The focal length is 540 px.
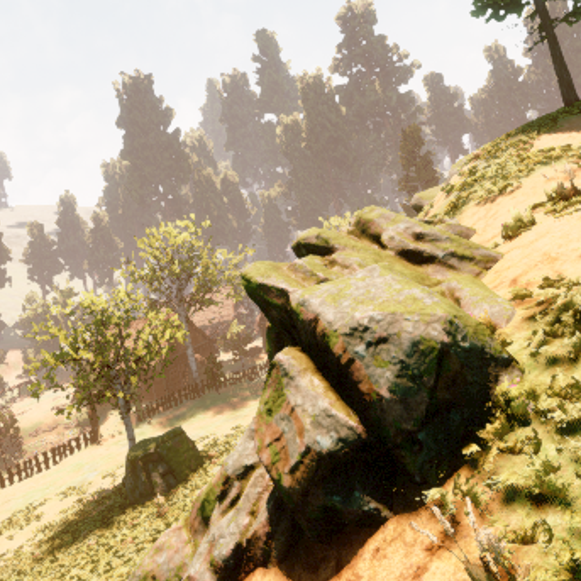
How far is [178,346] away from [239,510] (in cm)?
5376

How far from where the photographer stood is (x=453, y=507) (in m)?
4.63

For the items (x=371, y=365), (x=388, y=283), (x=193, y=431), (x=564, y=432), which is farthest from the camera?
(x=193, y=431)

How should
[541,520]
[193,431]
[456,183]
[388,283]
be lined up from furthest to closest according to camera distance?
[193,431] > [456,183] > [388,283] > [541,520]

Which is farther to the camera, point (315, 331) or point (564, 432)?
point (315, 331)

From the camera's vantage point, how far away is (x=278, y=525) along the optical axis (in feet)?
20.1

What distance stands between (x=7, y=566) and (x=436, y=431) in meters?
27.3

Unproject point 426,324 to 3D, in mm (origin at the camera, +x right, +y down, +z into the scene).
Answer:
(1257, 272, 5210)

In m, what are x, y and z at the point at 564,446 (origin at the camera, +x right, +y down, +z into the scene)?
(2.10, 1.14, 4.48)

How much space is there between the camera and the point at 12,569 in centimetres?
2515

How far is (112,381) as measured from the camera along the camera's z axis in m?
28.3

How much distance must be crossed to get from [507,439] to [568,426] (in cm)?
51

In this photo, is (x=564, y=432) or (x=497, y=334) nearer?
(x=564, y=432)

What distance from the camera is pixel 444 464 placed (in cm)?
514

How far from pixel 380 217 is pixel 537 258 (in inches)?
125

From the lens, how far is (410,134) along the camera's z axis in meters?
69.4

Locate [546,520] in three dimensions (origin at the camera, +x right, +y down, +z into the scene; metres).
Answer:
(1.79, 1.56, 4.21)

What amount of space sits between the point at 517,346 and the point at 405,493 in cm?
185

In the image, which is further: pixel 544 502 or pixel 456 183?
pixel 456 183

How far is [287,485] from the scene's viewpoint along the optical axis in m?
5.50

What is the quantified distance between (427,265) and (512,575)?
5.59 metres

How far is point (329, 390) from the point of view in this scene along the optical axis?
18.8 ft

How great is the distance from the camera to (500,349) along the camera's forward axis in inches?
214
